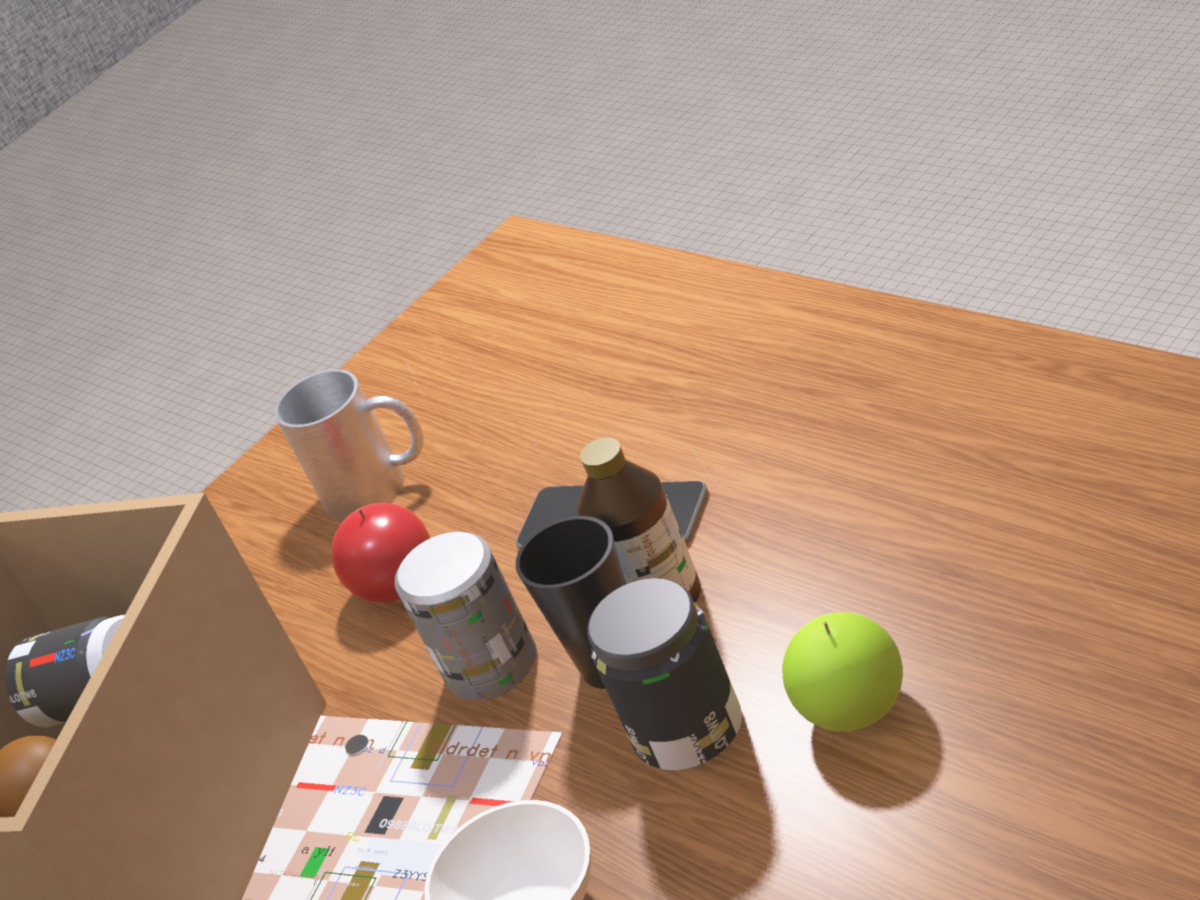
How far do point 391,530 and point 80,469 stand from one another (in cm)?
205.1

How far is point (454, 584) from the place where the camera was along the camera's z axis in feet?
4.691

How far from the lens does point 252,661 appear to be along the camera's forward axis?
4.772 feet

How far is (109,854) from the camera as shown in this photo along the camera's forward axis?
1279 mm

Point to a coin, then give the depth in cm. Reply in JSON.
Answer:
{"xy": [356, 744], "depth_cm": 149.6}

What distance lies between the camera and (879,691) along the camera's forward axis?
131.3 cm

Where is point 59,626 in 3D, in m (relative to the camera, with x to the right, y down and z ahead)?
(-0.415, 0.135, 1.541)

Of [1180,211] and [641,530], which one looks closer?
[641,530]

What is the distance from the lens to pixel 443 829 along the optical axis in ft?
4.603

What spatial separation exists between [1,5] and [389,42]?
925 millimetres

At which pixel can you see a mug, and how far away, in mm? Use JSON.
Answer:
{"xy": [344, 441], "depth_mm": 1671}

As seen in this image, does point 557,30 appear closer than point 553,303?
No

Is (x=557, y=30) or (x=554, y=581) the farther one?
(x=557, y=30)

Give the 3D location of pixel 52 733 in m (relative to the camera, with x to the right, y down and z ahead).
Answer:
(-0.418, 0.216, 1.534)

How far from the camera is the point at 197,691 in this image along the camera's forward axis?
1386mm

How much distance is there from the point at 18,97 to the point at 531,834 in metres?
3.740

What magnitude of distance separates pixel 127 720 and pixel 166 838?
0.292ft

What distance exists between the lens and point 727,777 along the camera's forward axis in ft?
4.453

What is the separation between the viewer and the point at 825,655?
131.3cm
